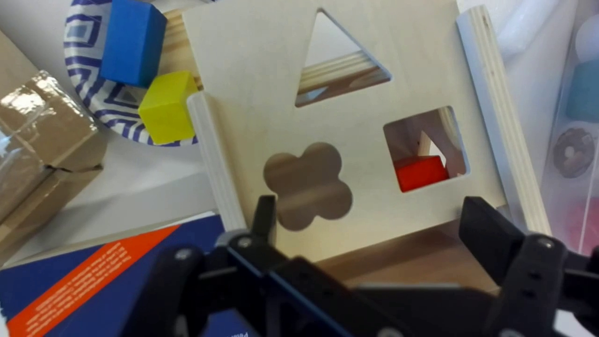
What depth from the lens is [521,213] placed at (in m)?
0.157

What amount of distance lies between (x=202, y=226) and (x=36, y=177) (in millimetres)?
116

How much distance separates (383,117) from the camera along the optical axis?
0.162 metres

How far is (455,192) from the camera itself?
16.3 cm

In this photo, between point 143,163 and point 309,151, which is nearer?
point 309,151

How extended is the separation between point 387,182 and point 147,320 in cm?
11.6

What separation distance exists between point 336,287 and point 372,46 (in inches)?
4.67

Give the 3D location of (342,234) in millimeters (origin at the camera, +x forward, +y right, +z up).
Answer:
(162, 19, -30)

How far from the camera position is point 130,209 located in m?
0.294

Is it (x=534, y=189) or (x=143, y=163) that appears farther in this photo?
(x=143, y=163)

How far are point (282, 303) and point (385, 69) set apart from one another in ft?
0.387

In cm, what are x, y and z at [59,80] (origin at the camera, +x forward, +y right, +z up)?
(29.1, -20.5, 7.6)

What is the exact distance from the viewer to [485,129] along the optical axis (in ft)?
0.537

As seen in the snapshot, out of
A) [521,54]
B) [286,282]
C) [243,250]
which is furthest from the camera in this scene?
[521,54]

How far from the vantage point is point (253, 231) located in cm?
12.7

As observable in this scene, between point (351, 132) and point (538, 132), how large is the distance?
22.0 cm

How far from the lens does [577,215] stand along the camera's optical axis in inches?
9.81

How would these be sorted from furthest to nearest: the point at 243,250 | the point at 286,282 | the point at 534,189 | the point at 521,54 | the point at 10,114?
the point at 521,54
the point at 10,114
the point at 534,189
the point at 243,250
the point at 286,282

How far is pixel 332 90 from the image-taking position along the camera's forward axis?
6.38 inches

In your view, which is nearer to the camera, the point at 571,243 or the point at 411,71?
the point at 411,71

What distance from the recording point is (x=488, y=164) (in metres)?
0.164

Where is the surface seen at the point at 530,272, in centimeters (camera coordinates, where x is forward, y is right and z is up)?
(9.4, 6.3, -2.8)
